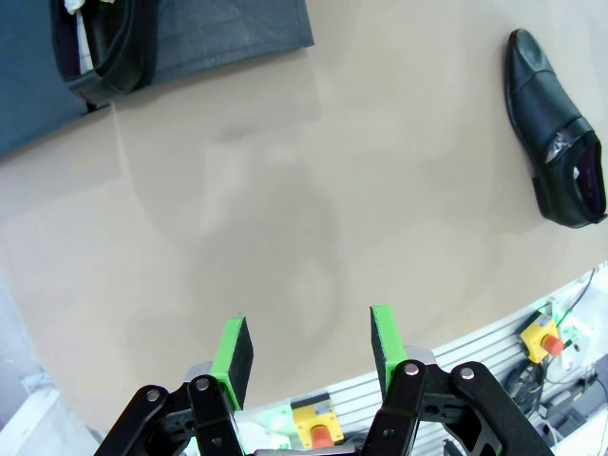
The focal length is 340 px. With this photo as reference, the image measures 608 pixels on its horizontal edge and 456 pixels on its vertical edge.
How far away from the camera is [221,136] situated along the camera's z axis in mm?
349

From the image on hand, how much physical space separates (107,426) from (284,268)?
369 millimetres

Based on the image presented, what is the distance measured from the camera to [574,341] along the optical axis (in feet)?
1.938

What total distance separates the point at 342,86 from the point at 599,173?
35.7 cm

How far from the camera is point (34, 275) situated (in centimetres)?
34.6

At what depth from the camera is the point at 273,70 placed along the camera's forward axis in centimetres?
34.1

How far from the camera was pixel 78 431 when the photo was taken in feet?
4.077

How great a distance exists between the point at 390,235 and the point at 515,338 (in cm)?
47.4

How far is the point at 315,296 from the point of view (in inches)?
15.61

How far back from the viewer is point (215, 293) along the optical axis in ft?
1.249

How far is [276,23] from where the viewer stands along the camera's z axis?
0.272 metres

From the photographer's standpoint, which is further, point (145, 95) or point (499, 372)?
point (499, 372)

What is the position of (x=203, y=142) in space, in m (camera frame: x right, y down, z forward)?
(-0.108, -0.097, 0.347)

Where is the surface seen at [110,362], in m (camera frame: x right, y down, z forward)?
(-0.256, 0.169, 0.381)

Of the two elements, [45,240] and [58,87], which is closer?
[58,87]

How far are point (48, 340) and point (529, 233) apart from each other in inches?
27.12

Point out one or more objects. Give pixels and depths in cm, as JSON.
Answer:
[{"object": "black stand", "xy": [238, 39], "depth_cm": 27.2}]

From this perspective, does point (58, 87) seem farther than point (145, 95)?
No
